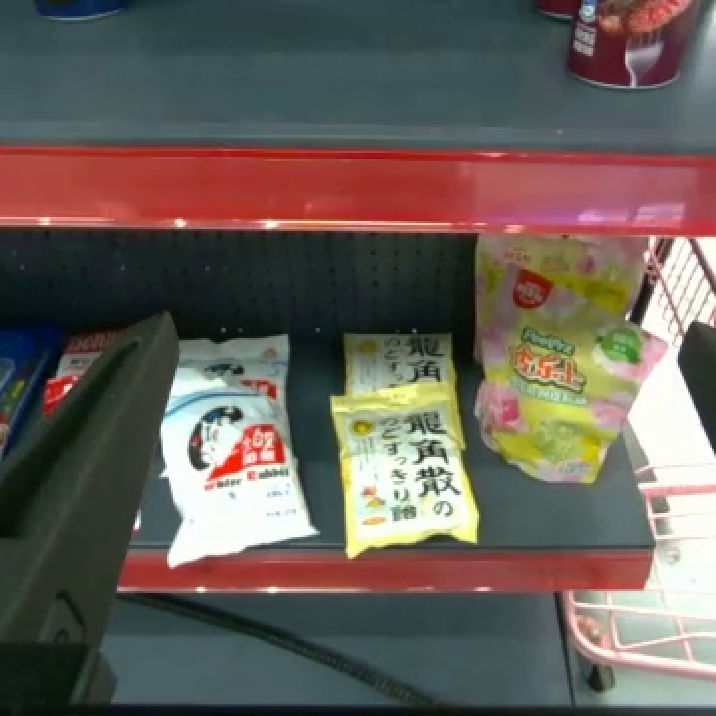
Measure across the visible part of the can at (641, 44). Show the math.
Real span ~ 6.1 cm
Endpoints: (571, 44), (689, 44)
Span in the image = 689 - 571 = 118 px
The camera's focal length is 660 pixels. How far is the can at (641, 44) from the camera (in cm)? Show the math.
Distance from the camera = focal length * real span / span in the image = 660 * 6.1 / 118 = 34.1 cm
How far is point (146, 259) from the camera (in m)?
0.732
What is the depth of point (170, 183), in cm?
32.6
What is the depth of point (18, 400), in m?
0.728
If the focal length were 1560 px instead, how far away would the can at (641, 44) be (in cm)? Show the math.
Distance from the camera = focal length * real span / span in the image = 1560 * 6.1 / 118 = 80.6 cm
